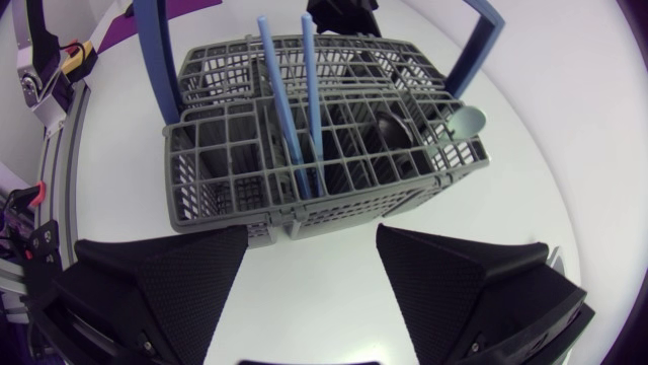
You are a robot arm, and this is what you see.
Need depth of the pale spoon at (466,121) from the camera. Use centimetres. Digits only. 15.3
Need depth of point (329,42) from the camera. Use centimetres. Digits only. 17.8
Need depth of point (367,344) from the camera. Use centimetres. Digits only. 17.6
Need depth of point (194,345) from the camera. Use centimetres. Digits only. 4.9
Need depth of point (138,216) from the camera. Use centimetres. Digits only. 19.7
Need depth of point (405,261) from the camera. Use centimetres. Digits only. 7.7
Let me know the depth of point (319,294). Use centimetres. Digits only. 19.6
